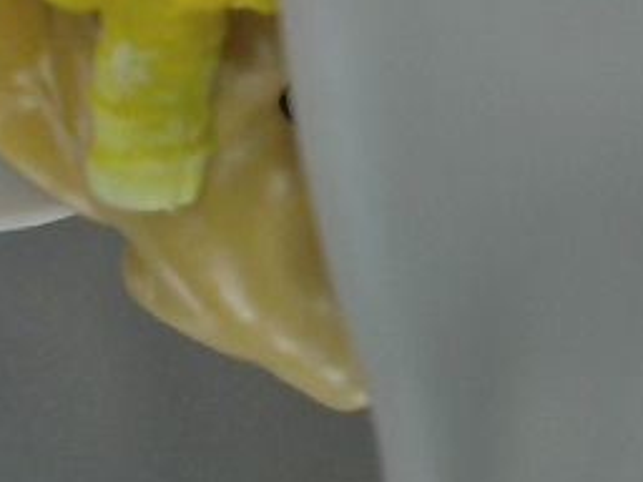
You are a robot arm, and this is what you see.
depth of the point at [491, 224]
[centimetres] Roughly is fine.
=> 10 cm
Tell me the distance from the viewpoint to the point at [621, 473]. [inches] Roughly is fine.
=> 4 in
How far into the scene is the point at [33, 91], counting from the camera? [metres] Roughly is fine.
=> 0.15 m
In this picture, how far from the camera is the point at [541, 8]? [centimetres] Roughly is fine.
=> 10 cm
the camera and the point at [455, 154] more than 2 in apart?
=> yes
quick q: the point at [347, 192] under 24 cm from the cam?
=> yes
